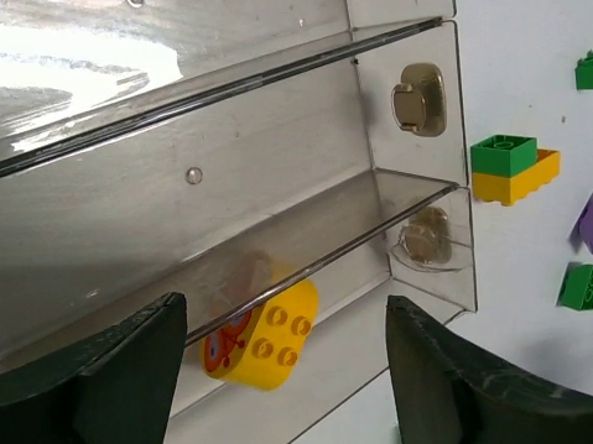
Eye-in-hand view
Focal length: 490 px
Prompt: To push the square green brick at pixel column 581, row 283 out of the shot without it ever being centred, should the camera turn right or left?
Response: Left.

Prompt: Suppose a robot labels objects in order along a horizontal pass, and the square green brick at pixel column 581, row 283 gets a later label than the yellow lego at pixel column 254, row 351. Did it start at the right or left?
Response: Left.

